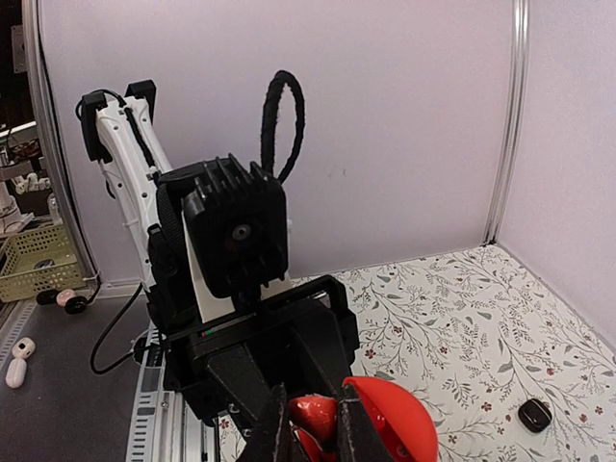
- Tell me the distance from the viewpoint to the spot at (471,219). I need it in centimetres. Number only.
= 80.8
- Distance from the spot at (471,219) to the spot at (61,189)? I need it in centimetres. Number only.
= 97.3
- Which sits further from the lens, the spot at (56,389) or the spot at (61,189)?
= spot at (61,189)
